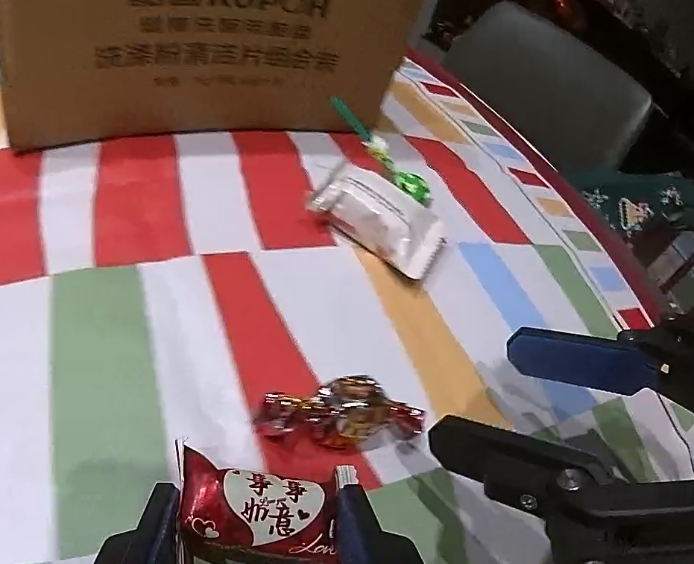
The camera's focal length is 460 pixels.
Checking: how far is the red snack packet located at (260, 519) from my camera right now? 10.2cm.
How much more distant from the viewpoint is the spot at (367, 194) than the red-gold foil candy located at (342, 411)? 7.1cm.
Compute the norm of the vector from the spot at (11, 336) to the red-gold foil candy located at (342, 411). 12.2cm.
